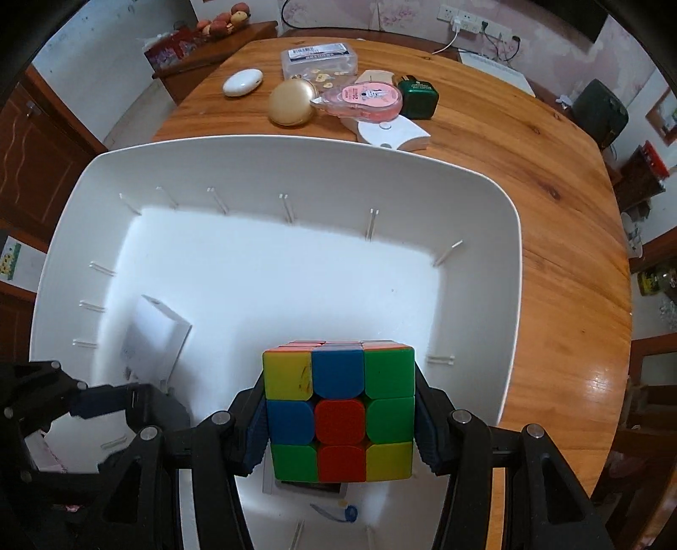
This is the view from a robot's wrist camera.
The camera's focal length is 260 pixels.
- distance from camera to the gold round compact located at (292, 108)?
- 19.1 centimeters
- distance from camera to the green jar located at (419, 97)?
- 18.3 centimeters
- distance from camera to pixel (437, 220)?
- 14.0 centimeters
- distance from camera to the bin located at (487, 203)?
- 10.9 centimeters
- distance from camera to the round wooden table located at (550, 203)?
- 19.3 centimeters
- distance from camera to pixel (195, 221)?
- 18.9 centimeters
